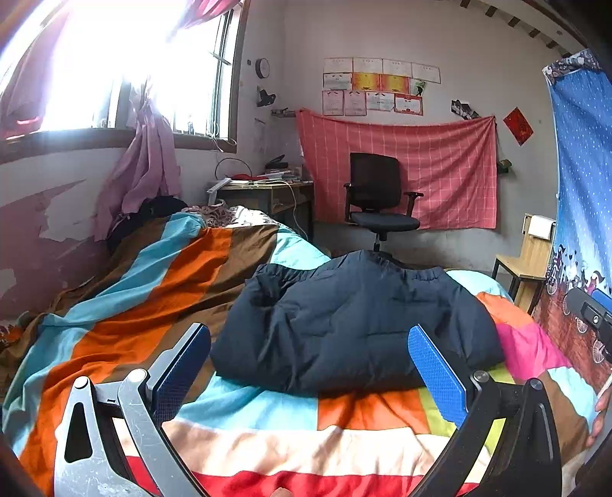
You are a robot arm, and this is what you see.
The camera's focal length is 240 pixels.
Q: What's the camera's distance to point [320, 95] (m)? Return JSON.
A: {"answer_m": 1.818}
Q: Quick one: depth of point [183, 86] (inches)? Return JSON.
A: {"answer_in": 36.2}
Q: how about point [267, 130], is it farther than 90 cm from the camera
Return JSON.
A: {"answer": true}
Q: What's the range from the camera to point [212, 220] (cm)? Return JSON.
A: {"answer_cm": 96.5}
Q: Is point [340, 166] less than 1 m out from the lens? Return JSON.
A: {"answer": false}
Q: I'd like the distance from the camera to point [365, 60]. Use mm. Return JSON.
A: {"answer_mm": 1586}
